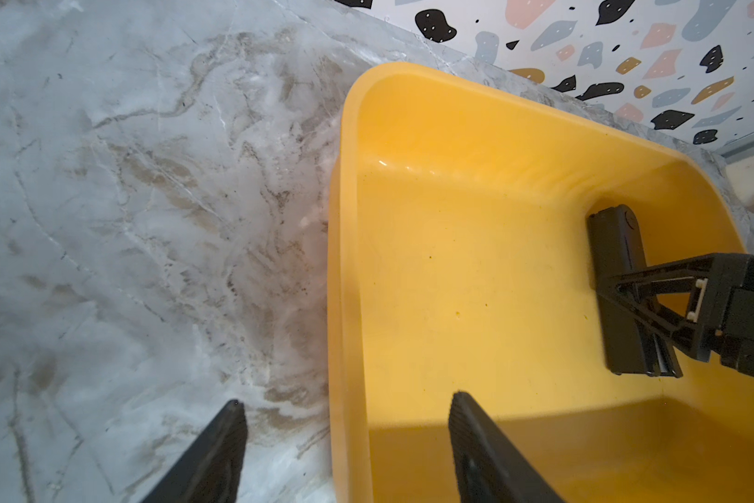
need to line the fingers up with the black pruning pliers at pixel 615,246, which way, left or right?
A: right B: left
A
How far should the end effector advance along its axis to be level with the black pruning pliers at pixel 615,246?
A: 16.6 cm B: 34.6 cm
A
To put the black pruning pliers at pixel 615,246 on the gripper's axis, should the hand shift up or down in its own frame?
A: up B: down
B
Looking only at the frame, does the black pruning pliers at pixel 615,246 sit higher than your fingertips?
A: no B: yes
B
